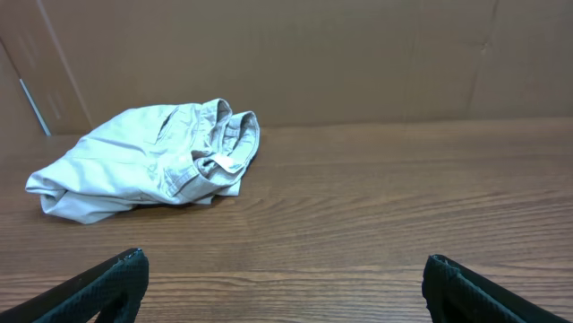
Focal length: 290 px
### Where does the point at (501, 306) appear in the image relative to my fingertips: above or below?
below

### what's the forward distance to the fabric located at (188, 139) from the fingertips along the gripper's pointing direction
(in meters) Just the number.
0.364

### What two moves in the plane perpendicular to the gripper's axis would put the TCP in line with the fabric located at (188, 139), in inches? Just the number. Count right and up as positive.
(-6.3, -3.9)

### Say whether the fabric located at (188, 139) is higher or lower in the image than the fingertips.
higher

